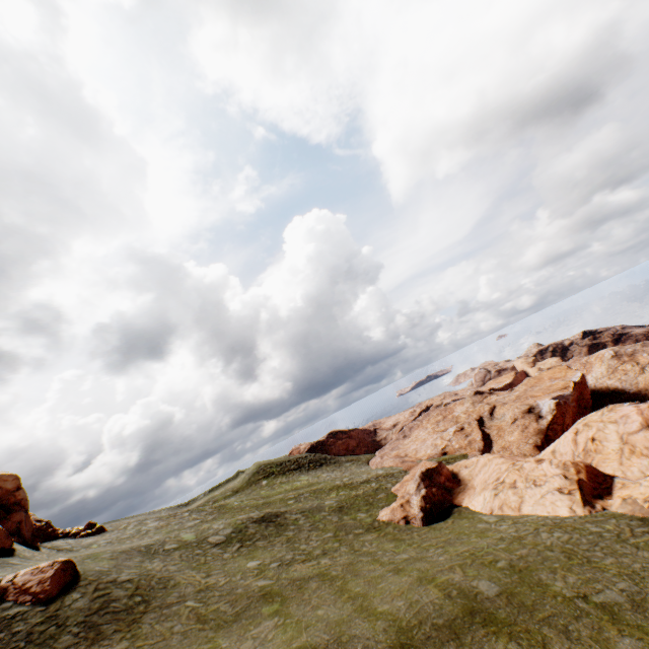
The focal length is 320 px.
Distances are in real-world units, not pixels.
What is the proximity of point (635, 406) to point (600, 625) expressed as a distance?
80.3 feet

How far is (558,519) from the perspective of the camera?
64.7ft

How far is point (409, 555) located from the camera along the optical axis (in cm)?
1917

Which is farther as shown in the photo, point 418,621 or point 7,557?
point 7,557

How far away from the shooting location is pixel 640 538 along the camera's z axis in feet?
51.6

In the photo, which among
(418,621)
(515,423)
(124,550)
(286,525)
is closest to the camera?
(418,621)

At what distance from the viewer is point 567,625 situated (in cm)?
1095

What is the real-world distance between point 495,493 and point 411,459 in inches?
1021

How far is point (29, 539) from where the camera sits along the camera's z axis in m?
31.8

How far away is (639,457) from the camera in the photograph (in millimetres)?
23922

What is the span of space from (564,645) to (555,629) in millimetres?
649

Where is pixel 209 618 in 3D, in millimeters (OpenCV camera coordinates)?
(-5470, 13952, 15422)

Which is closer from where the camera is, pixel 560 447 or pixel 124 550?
pixel 124 550

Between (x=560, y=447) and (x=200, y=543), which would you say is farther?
(x=560, y=447)

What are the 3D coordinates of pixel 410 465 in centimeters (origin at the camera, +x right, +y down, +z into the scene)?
(1174, 1939, 4447)

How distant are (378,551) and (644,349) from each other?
2785 inches

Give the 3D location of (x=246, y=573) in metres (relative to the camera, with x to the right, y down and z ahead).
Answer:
(-4.74, 15.22, 19.84)

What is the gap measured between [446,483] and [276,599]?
74.3 ft

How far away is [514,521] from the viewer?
21.4 metres

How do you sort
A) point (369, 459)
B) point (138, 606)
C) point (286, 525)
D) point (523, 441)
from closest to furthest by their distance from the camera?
point (138, 606) → point (286, 525) → point (523, 441) → point (369, 459)

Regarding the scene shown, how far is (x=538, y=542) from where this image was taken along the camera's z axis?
16.9 m

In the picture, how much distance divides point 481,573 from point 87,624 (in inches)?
728

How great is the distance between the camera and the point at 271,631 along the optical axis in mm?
13641
